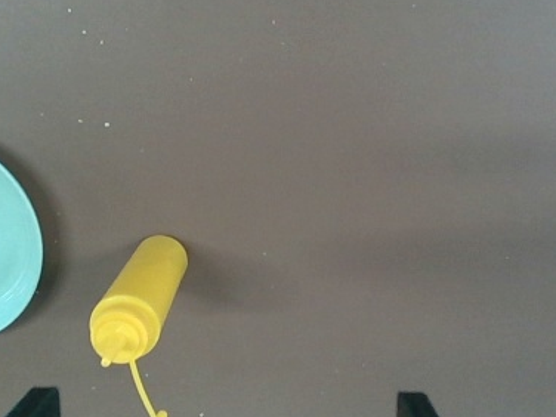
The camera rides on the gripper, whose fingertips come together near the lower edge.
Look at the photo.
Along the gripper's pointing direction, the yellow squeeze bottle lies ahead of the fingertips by 21.0 centimeters.
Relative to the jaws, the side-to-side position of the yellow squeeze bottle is 8.2 centimeters left.
